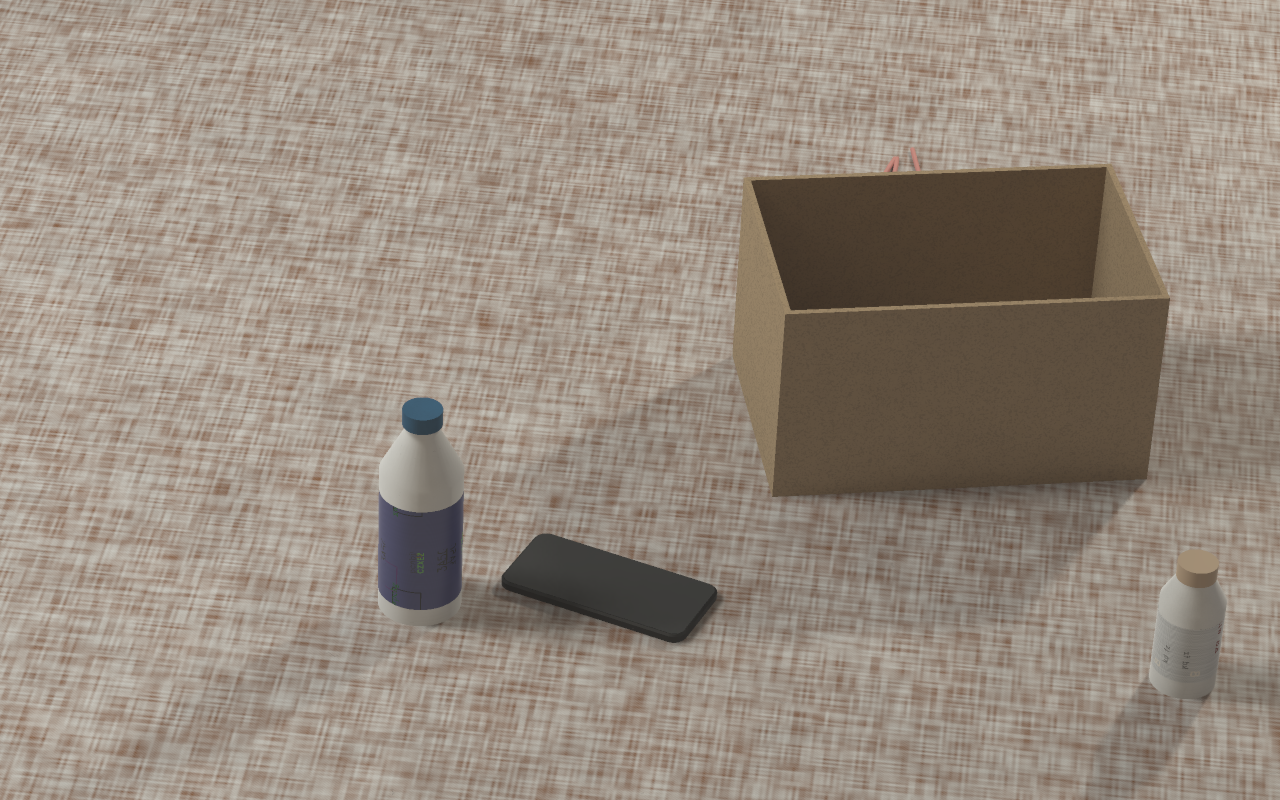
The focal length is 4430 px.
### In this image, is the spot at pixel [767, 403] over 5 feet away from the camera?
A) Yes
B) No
A)

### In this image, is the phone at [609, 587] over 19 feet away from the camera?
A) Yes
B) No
B)

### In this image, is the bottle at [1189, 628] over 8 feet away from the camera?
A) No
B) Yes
B)

